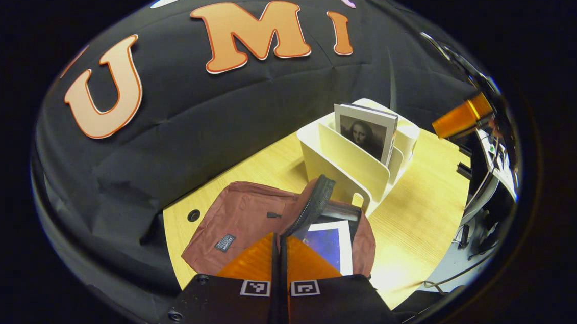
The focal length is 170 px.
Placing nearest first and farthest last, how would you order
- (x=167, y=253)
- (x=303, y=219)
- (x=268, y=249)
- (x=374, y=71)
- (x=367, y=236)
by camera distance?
(x=268, y=249), (x=303, y=219), (x=367, y=236), (x=167, y=253), (x=374, y=71)

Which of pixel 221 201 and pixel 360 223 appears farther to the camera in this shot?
pixel 221 201

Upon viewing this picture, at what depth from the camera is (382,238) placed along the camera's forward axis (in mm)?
306

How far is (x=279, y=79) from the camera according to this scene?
49.7 cm

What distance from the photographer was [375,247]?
0.268 m

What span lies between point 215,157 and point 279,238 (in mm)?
472

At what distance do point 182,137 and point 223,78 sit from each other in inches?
8.85

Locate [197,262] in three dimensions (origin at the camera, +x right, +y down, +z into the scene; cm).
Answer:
(-18.9, 24.3, 24.4)

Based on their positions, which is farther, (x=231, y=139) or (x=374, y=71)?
(x=374, y=71)

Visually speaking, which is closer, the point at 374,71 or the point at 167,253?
the point at 167,253

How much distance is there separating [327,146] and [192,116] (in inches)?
15.71

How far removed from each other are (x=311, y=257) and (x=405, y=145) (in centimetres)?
46.2

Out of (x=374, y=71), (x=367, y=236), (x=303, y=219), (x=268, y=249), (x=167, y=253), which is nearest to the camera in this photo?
(x=268, y=249)

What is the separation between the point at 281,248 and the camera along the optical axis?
110 mm

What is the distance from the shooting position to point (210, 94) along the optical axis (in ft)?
1.252

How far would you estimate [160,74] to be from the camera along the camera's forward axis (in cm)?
24.5

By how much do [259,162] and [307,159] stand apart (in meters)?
0.249

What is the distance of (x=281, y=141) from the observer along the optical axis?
2.316 feet

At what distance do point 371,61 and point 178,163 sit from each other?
115.5 centimetres

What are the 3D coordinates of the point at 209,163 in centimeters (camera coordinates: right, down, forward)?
(-27.2, 0.3, 52.0)

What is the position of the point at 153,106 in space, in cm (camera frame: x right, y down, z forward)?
(-33.4, -16.8, 28.3)

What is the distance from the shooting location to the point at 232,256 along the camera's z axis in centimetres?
27.7

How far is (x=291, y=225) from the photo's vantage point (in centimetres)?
14.1
